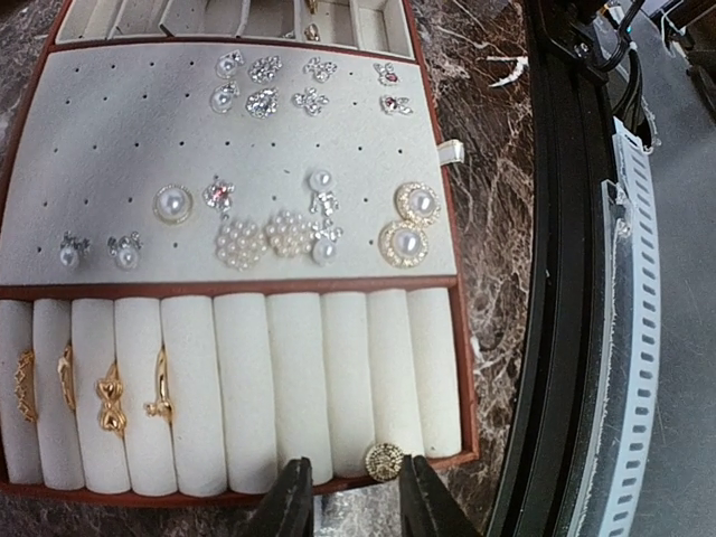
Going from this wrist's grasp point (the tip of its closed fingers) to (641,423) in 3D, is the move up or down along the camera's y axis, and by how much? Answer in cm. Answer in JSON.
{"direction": "down", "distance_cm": 3.7}

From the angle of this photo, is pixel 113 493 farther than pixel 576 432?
No

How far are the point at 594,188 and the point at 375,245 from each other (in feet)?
0.543

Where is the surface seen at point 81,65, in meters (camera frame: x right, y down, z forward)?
(-0.095, -0.073, 0.100)

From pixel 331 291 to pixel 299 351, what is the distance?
20mm

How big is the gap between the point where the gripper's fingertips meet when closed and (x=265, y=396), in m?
0.032

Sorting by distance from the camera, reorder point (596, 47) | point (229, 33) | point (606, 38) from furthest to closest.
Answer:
point (606, 38) > point (596, 47) > point (229, 33)

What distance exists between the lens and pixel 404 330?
0.116 meters

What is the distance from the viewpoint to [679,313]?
8.01 inches

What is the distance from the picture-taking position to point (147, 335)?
93 millimetres

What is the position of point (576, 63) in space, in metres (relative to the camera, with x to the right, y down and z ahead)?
(0.166, -0.151, 0.218)

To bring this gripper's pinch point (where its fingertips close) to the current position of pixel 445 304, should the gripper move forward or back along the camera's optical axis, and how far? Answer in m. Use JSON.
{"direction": "forward", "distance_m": 0.030}

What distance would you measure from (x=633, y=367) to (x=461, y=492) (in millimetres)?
130

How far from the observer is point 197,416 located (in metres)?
0.092

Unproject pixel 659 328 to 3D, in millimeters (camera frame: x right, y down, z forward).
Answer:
(202, 38, 190)

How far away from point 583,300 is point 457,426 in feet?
0.359

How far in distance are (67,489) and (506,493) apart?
0.165 metres

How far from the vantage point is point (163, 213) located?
0.322ft

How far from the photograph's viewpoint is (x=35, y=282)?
8.4 cm

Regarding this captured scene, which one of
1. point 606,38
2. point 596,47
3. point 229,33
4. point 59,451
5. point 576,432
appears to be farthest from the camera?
point 606,38

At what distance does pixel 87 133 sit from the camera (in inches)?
3.82

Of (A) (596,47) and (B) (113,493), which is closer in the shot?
(B) (113,493)

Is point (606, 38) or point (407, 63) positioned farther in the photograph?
point (606, 38)

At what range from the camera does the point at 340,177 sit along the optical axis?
0.118 m

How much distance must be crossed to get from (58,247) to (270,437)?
81 mm

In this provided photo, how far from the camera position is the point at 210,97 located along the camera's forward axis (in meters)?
0.112

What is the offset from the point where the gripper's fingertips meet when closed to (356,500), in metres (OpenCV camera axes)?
(0.000, 0.028, 0.028)
